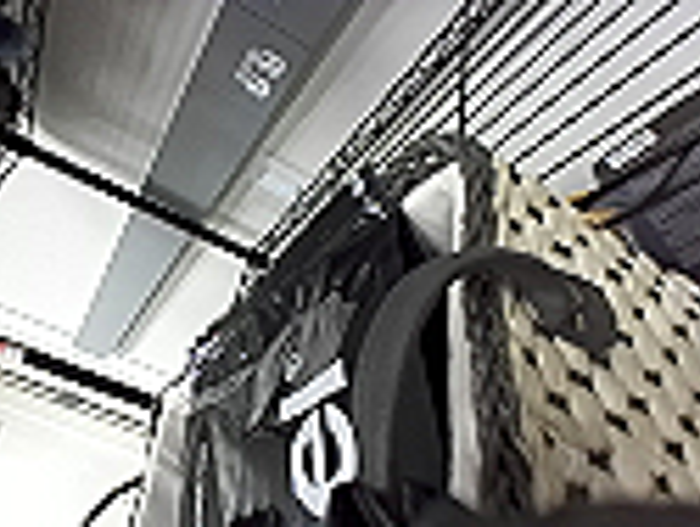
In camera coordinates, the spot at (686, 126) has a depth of 55.0 cm.
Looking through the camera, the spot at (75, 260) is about 110.3 cm away.
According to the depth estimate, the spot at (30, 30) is 60.6 cm from the camera.
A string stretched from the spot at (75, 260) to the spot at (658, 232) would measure 112.2 cm.
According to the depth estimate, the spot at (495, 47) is 60.7 cm from the camera.
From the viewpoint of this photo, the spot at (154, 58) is 67.6 cm away.
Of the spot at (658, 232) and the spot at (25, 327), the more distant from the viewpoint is the spot at (25, 327).
